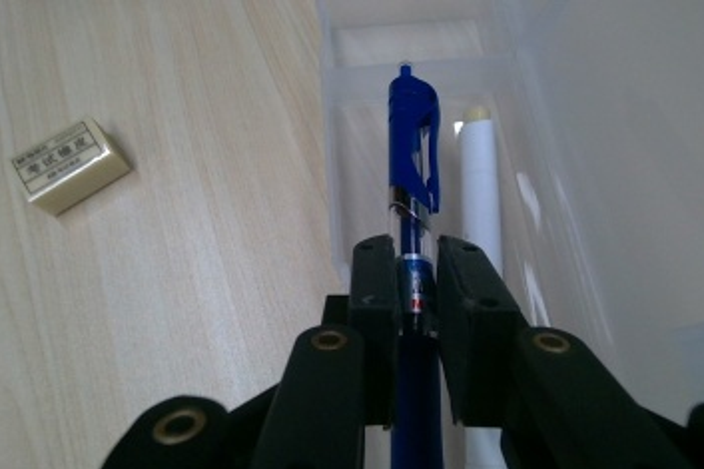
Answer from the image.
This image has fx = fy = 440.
teleop here, will the small yellowish eraser fit between the pads at 0.07m open?
[A] No [B] Yes
[B]

Need to know the nearer one: the blue pen or the small yellowish eraser.
[A] the small yellowish eraser [B] the blue pen
[B]

Roughly how far is the small yellowish eraser at column 70, row 164 from the blue pen at column 411, row 150 in the actual scene?
[A] 0.123m [B] 0.199m
[A]

